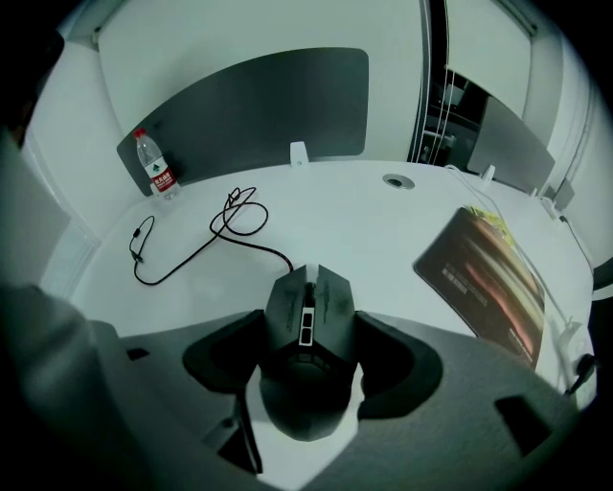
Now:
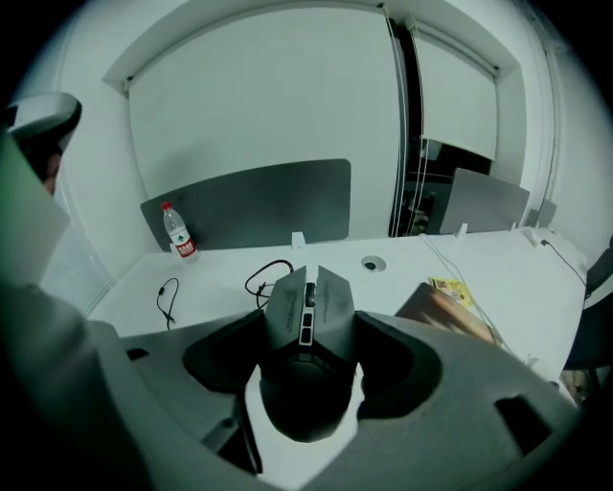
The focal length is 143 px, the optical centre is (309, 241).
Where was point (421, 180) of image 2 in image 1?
[444, 118]
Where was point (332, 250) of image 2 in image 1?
[344, 170]
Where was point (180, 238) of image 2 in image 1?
[155, 168]
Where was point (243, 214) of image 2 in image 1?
[229, 125]
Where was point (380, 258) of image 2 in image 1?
[407, 177]
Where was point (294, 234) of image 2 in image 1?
[293, 145]
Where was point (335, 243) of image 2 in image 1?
[347, 160]
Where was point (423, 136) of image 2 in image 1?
[448, 67]
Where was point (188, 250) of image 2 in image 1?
[166, 182]
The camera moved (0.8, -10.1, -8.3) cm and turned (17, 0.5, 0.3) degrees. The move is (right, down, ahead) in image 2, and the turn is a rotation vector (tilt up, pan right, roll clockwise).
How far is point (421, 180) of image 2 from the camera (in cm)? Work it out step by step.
In image 1: (444, 118)
Lens distortion: too large to triangulate
Depth by eye ~ 57.9 cm
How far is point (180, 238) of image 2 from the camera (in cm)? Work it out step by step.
In image 1: (155, 168)
Lens distortion: too large to triangulate
Depth by eye ~ 37.5 cm
